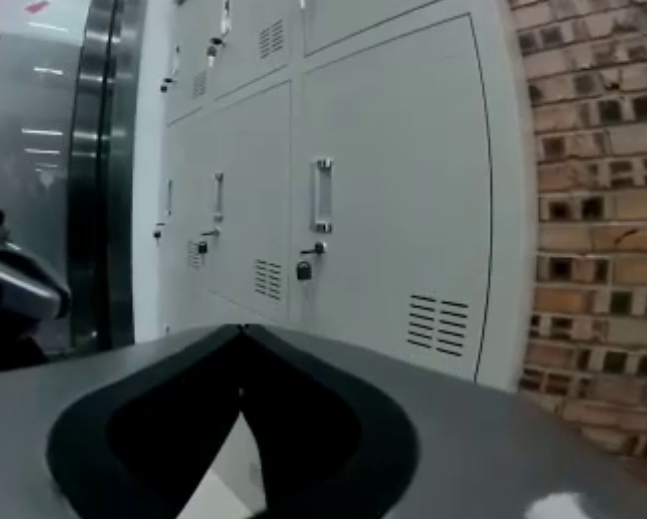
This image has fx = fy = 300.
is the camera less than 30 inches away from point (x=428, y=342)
Yes.
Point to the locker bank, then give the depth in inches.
(x=370, y=143), 15.0 inches
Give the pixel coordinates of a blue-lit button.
I can't spot any blue-lit button.
